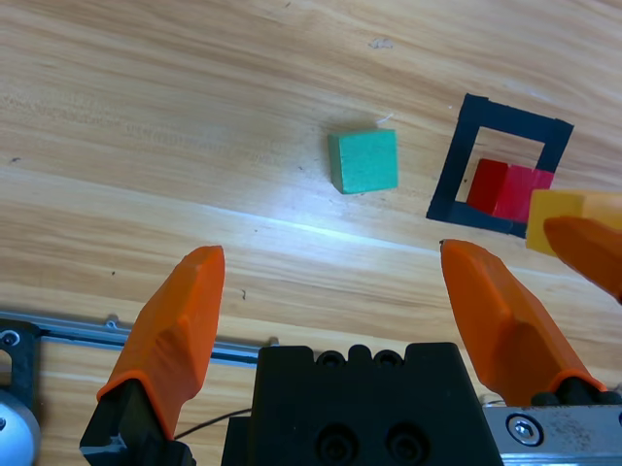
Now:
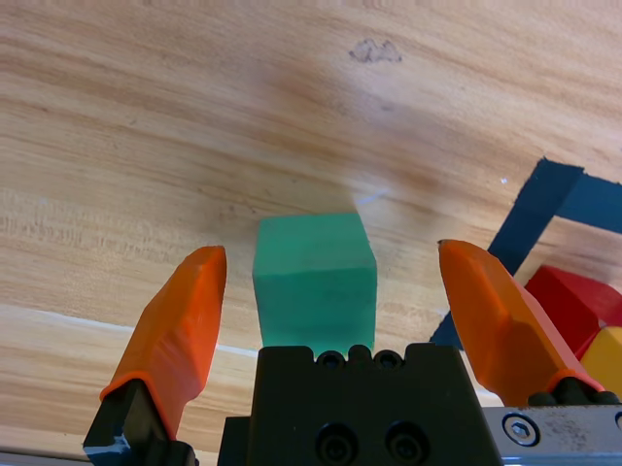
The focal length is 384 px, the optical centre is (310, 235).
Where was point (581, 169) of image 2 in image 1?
[487, 98]
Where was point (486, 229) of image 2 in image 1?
[446, 136]
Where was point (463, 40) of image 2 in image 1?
[419, 37]
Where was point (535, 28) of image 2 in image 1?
[450, 30]
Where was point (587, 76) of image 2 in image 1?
[478, 51]
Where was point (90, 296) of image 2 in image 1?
[228, 192]
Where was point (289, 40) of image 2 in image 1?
[341, 40]
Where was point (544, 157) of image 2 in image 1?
[467, 93]
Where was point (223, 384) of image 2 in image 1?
[301, 259]
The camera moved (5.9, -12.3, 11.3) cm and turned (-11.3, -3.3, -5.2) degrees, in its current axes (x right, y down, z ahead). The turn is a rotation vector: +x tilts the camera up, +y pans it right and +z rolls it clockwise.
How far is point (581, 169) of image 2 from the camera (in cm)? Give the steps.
In image 1: (487, 98)
Lens distortion: small
Without the rotation = (487, 98) rotated by (11.3, 3.3, 5.2) degrees = (550, 19)
Disparity in y = 19 - 169 = -150 px
Pixels from centre = 19 - 235 = -216 px
Depth = (focal length × move down - pixels from centre × move ahead) / disparity = (384 × (-12.3) - (-216) × 11.3) / (-150) = (-4723.2 - (-2440.8)) / (-150) = -2282.4 / (-150) = 15.2 cm
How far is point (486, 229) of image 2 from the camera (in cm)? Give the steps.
In image 1: (446, 136)
Lens distortion: small
Without the rotation = (446, 136) rotated by (11.3, 3.3, 5.2) degrees = (495, 62)
Disparity in y = 62 - 229 = -167 px
Pixels from centre = 62 - 235 = -173 px
Depth = (focal length × move down - pixels from centre × move ahead) / disparity = (384 × (-12.3) - (-173) × 11.3) / (-167) = (-4723.2 - (-1954.9)) / (-167) = -2768.3 / (-167) = 16.6 cm
